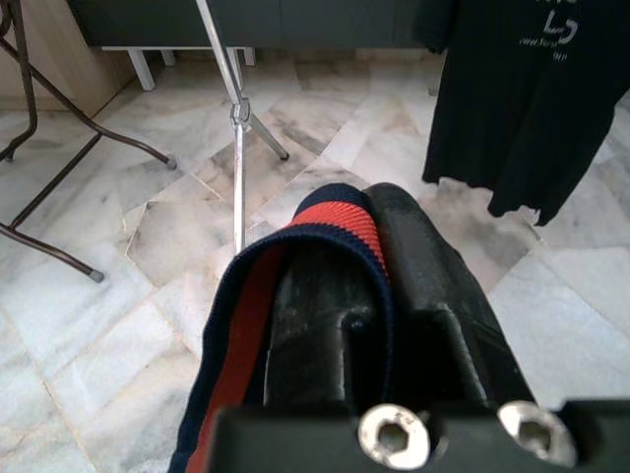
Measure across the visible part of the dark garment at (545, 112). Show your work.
True span ≈ 32.9 cm
Endpoints: (435, 112), (612, 112)
Apparent span = 612 - 435 = 177 px
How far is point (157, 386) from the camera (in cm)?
81.9
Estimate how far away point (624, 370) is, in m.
0.78
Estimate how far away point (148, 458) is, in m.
0.73
